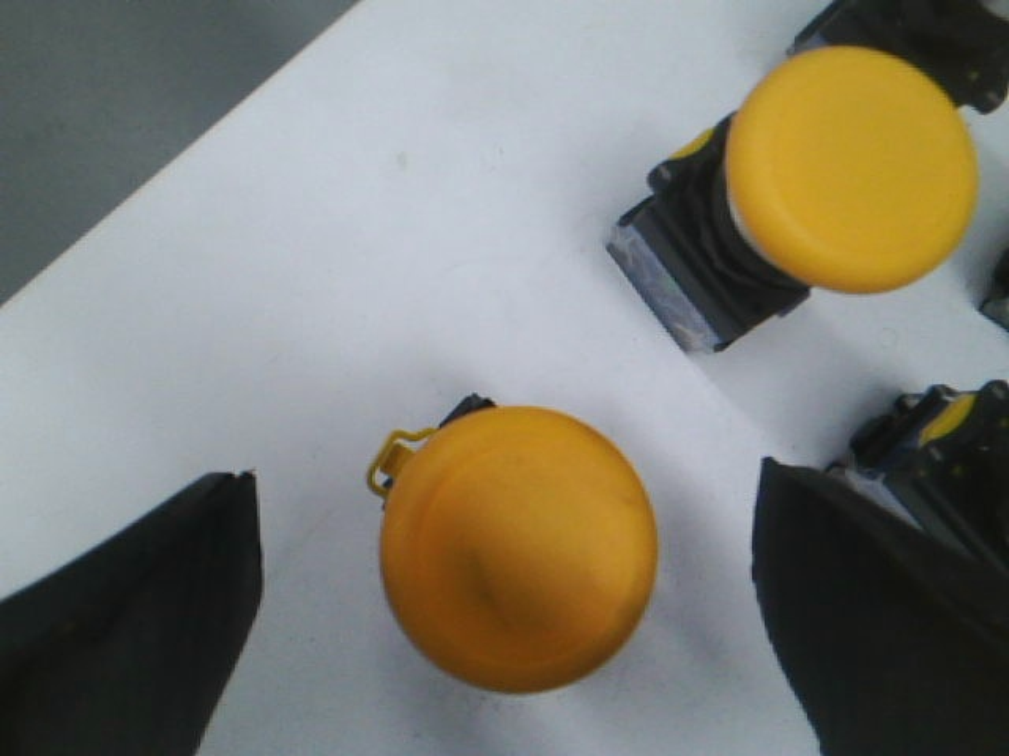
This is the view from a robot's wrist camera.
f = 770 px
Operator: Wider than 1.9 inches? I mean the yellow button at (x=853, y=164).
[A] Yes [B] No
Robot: B
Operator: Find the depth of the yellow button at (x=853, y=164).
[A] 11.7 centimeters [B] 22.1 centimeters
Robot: A
